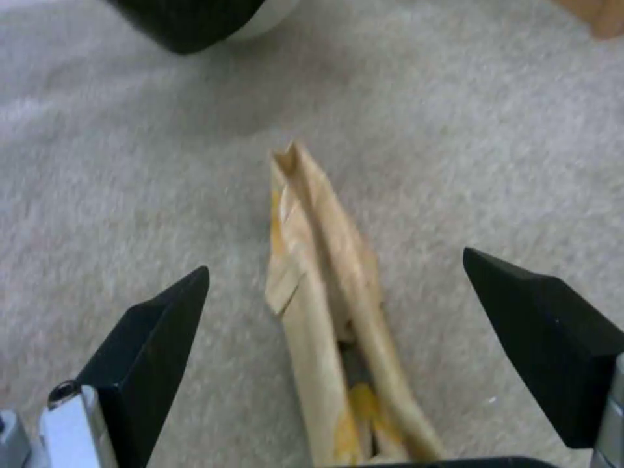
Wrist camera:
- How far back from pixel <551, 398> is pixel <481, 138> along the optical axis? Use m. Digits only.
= 0.208
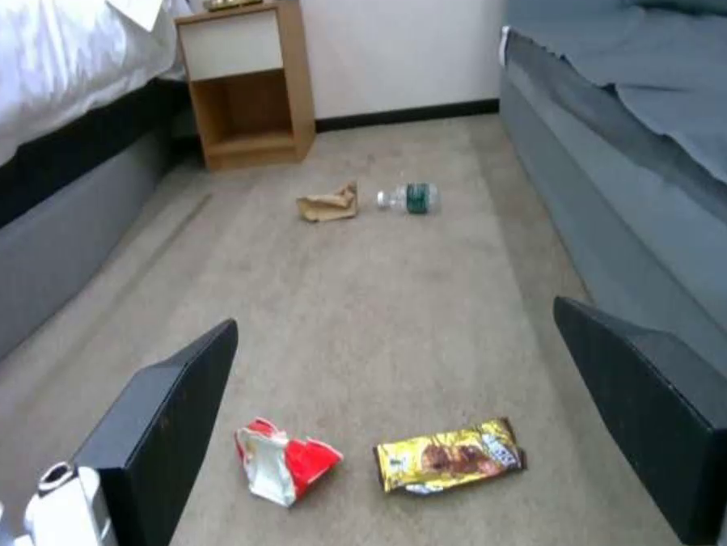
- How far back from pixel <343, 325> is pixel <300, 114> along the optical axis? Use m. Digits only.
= 0.796
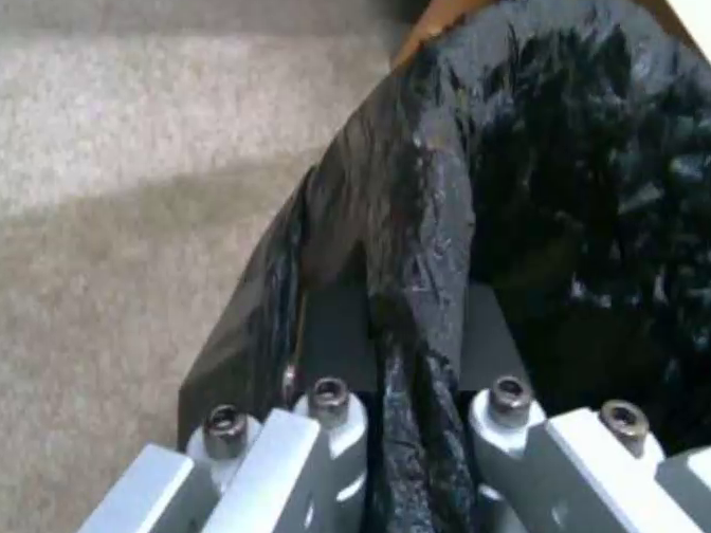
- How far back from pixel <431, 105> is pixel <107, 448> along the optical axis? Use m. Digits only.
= 0.171
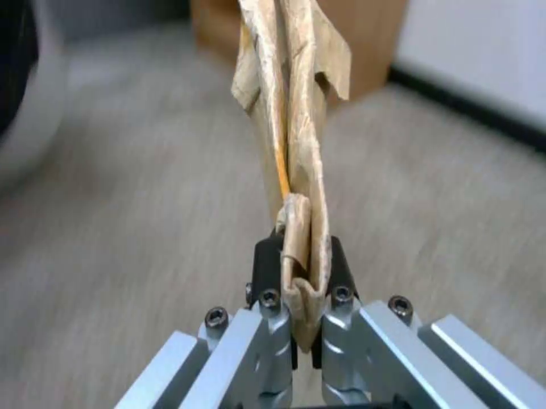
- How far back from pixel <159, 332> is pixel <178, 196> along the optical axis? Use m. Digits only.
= 0.111
